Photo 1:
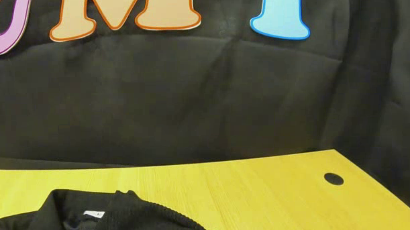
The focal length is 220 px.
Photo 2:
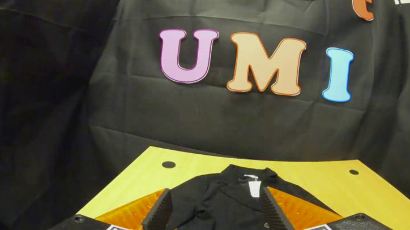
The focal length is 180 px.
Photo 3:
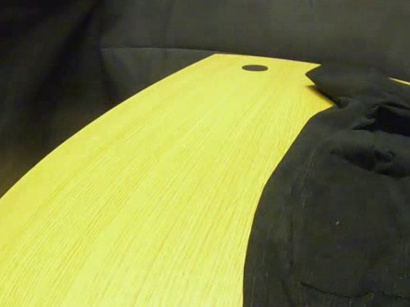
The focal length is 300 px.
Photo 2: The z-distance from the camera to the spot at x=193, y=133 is 33 inches.
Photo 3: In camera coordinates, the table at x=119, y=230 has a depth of 8 inches.
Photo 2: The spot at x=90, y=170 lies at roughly 33 inches from the camera.
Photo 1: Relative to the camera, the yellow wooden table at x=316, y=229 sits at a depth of 10 inches.
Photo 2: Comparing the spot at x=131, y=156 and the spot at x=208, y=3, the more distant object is the spot at x=131, y=156.
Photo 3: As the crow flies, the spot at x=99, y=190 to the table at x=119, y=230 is 2 inches.
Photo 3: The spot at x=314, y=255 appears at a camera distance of 6 inches.
